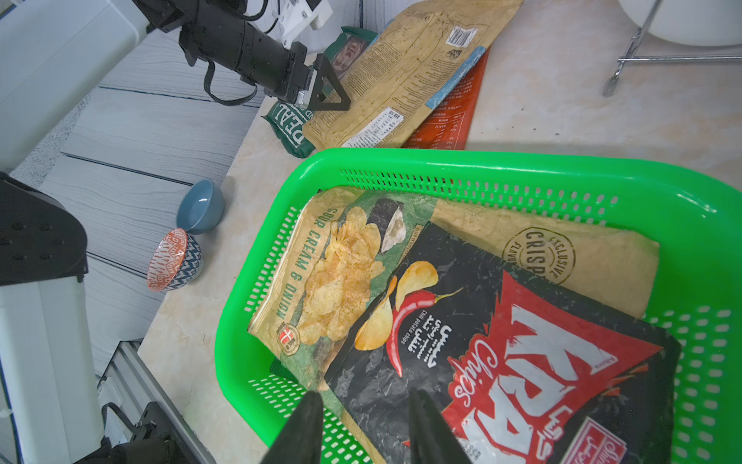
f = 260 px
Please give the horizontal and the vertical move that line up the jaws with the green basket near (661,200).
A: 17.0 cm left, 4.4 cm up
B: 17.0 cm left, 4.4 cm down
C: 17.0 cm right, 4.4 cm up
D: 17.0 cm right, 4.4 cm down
C
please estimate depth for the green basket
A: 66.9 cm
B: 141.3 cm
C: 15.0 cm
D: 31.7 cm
C
